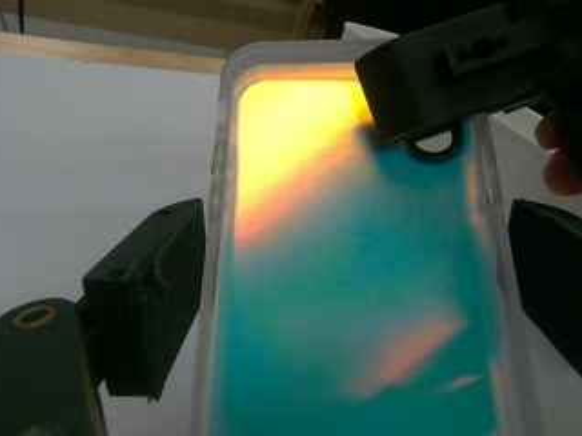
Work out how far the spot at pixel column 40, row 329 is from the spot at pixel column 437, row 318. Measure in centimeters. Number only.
7.0
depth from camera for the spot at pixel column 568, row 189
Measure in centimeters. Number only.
12.8
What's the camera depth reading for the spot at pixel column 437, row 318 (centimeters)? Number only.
7.8
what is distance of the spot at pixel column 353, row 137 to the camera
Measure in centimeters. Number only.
9.5
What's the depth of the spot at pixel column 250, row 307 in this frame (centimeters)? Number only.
8.2
